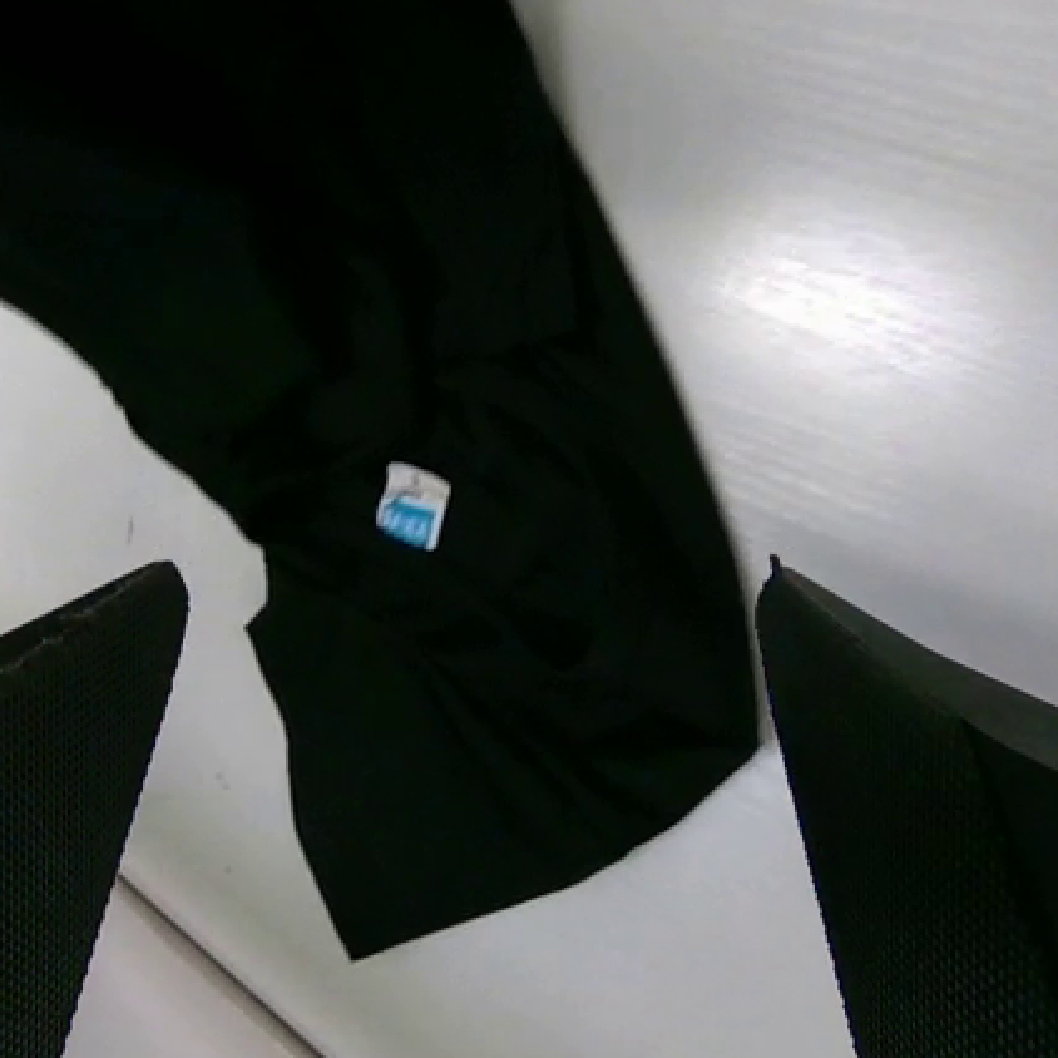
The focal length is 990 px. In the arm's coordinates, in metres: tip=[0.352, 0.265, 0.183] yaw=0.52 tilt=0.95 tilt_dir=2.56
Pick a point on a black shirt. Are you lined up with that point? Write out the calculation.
Black shirt: at (434, 495)
Where the gripper would land if it went straight down: (792, 501)
Offset right in the picture ≈ -0.126 m
Offset up in the picture ≈ -0.004 m
Picture right, in the arm's axes = (cos(yaw), sin(yaw)) = (cos(0.52), sin(0.52)) = (0.868, 0.497)
Picture up, in the arm's axes = (-sin(yaw), cos(yaw)) = (-0.497, 0.868)
Move = offset right · picture right + offset up · picture up = -0.126 · (0.868, 0.497) + (-0.004) · (-0.497, 0.868) = (-0.107, -0.066) m
Target = tip + move = (0.352, 0.265) + (-0.107, -0.066) = (0.245, 0.199) m
Length of the move = √((-0.107)² + (-0.066)²) = 0.126 m
Lined up (within 0.02 m)? 0.126 ≥ 0.02, so no
